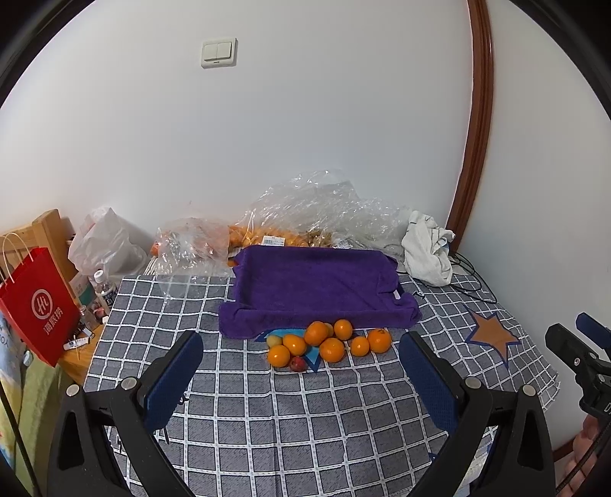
**Question:** Pick the nearer of pixel (169,152) and the oranges near (331,349).
**Answer:** The oranges near (331,349)

**Question:** what depth is the purple towel-lined tray near (313,283) at
**Answer:** 0.502 m

**Question:** i need the depth for pixel (242,446)
**Answer:** 0.225 m

**Question:** Which sits in front relative to the camera, pixel (338,440) or pixel (330,273)?
**Answer:** Pixel (338,440)

**Question:** What is the distance between the camera and pixel (168,443)?
**Answer:** 0.199 m

